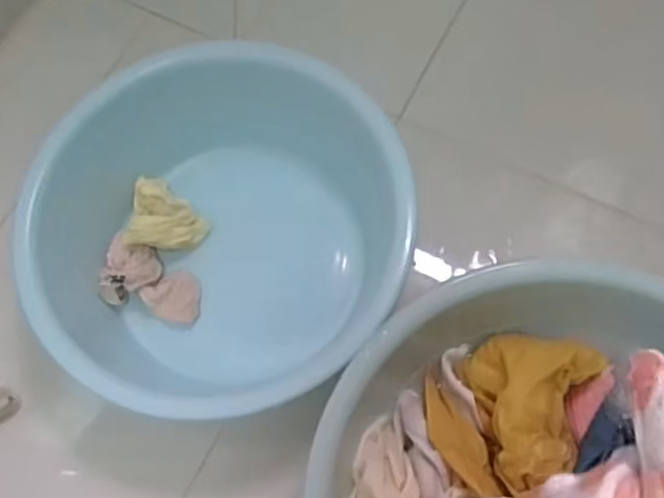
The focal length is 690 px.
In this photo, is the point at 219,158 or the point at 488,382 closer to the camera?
the point at 488,382

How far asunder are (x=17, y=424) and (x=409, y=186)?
450 mm

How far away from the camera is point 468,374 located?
525mm

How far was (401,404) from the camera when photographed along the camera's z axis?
52.7 centimetres

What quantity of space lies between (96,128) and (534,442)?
42.4 cm

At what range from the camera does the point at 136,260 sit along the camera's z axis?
2.035ft

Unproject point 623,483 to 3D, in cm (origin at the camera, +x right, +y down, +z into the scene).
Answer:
(11.9, 9.6, 27.7)

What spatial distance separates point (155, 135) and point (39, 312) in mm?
189

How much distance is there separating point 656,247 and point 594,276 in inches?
7.07

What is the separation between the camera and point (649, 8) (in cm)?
72.3

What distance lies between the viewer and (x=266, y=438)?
1.986 feet

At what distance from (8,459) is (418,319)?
1.456 ft

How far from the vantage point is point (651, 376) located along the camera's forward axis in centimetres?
28.8

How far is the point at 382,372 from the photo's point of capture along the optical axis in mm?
498

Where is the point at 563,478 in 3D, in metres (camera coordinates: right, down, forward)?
(0.099, 0.098, 0.292)

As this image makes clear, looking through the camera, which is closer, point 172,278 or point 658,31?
point 172,278

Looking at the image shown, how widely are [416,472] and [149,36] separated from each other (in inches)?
21.83

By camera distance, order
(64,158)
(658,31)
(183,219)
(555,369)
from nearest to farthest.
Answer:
(555,369), (64,158), (183,219), (658,31)

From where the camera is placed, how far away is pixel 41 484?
681mm

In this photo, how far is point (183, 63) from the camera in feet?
1.88

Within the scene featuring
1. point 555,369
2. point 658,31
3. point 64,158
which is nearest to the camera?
point 555,369

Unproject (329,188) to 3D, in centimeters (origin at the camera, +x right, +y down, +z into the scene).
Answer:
(-0.2, -5.6, 64.2)
